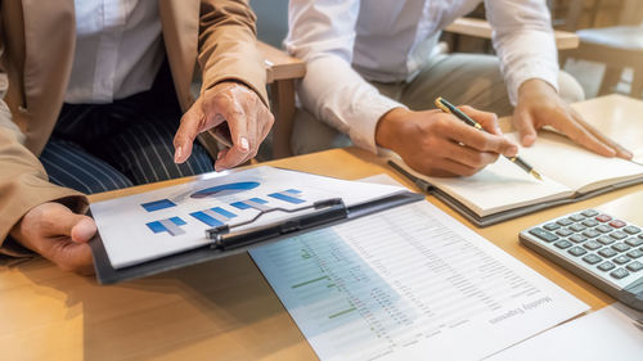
1. The clipboard at (248,235) is how far from the camera, in cm? Number only.
37.3
2. How far into the scene is the bar chart document at (410,289), counting from the camera, in cm? Number only.
45.1
3. What's nearer the camera in this picture, the ballpoint pen at (479,126) or the black clipboard clip at (279,226)?
black clipboard clip
4. ok so point (412,269) and point (576,129), which one is further away from the camera in this shot
point (576,129)
5. From where this photo was taken, how far away is point (117,72), in cm? Number only.
72.7
6. Point (18,310) is less than 30 centimetres from camera, true? Answer yes or no.
No
